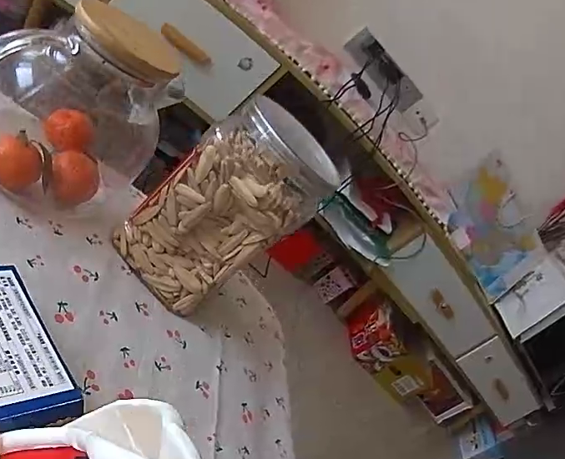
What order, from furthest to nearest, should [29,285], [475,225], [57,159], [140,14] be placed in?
1. [475,225]
2. [140,14]
3. [57,159]
4. [29,285]

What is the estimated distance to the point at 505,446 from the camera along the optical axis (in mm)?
1832

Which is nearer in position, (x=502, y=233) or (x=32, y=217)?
(x=32, y=217)

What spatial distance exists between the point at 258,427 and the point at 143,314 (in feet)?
0.411

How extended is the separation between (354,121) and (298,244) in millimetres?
388

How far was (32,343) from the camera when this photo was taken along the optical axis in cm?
22.9

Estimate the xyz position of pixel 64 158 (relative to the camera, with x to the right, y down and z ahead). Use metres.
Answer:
(-0.139, -0.051, 0.316)

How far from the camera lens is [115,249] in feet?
1.205

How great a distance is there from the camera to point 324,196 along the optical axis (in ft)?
1.173

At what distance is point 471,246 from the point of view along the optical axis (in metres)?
1.582

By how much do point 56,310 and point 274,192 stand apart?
15.8cm

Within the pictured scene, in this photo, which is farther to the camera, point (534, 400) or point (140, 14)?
point (534, 400)

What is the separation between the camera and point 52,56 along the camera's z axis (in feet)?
0.951

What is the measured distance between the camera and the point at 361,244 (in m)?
1.302

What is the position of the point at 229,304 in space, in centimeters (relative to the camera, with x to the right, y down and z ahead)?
(-4.6, 6.5, 44.1)

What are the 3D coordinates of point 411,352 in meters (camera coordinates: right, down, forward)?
(0.394, 0.342, 1.479)

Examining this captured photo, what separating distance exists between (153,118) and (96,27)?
0.276 ft

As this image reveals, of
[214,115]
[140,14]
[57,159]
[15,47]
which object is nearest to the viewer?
[15,47]

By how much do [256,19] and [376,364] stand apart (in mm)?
979

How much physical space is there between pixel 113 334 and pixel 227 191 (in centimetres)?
11.9

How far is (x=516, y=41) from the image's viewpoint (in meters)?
1.347

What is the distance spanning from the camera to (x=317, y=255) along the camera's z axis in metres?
1.460

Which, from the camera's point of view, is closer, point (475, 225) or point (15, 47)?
point (15, 47)
